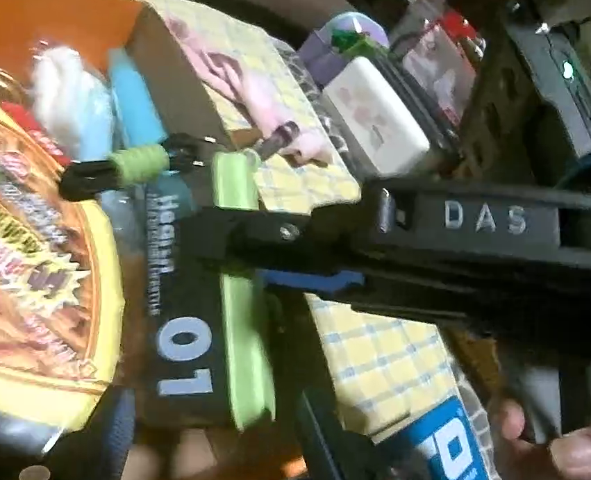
### Looking at this photo, is the spot at (226, 335) farther from the camera than the spot at (314, 442)?
A: Yes
B: No
A

### I want to know how far the spot at (262, 82) is from the camera.
A: 13.6 cm
B: 25.0 cm
C: 85.0 cm
D: 46.1 cm
D

### Estimate the depth separation of the spot at (76, 165) relative to the spot at (24, 393).
A: 7.6 cm
B: 3.9 cm
B

